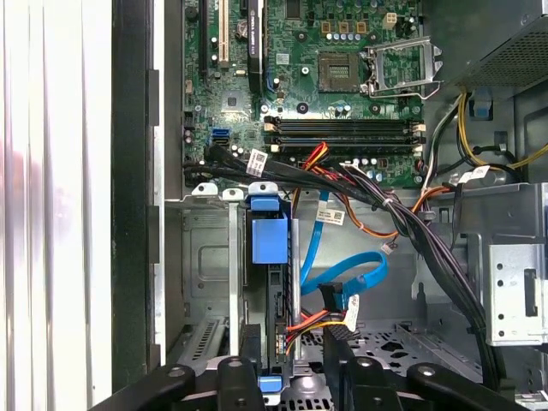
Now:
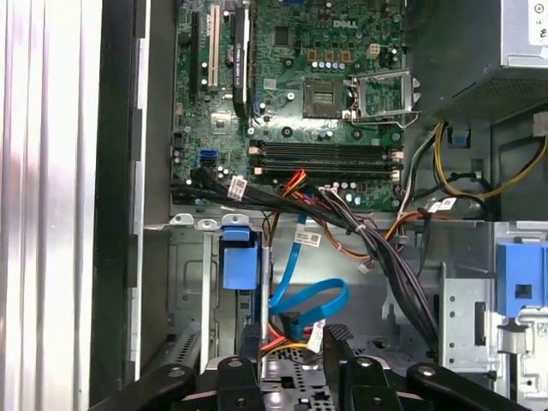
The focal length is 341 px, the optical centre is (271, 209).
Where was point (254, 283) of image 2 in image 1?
[286, 256]
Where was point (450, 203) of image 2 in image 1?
[483, 171]
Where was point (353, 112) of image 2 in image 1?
[370, 85]
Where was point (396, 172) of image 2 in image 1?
[419, 145]
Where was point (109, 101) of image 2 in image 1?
[123, 60]
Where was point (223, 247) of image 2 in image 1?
[250, 219]
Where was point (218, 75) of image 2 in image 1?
[229, 51]
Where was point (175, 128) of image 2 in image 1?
[185, 108]
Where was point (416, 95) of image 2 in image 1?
[438, 63]
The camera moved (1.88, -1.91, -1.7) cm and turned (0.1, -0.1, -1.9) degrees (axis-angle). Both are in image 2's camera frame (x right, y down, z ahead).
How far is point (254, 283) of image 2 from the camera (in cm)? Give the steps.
Match in image 1: (286, 256)
Lens distortion: small
Corrected for the turn = (286, 256) rotated by (-0.1, 0.1, 1.9) degrees = (285, 257)
Shift in x = 285 - 254 = 31 px
Pixels from centre = 285 - 271 = 14 px
Depth = (focal length × move right - pixels from centre × move ahead) / shift = (341 × 1.88 - 14 × (-1.7)) / 31 = (641.08 - (-23.8)) / 31 = 664.88 / 31 = 21.4 cm
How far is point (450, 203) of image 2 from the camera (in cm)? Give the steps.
Match in image 1: (483, 171)
Lens distortion: small
Corrected for the turn = (483, 171) rotated by (-0.1, 0.1, 1.9) degrees = (485, 179)
Shift in x = 485 - 450 = 35 px
Pixels from centre = 485 - 271 = 214 px
Depth = (focal length × move right - pixels from centre × move ahead) / shift = (341 × 1.88 - 214 × (-1.7)) / 35 = (641.08 - (-363.8)) / 35 = 1004.88 / 35 = 28.7 cm
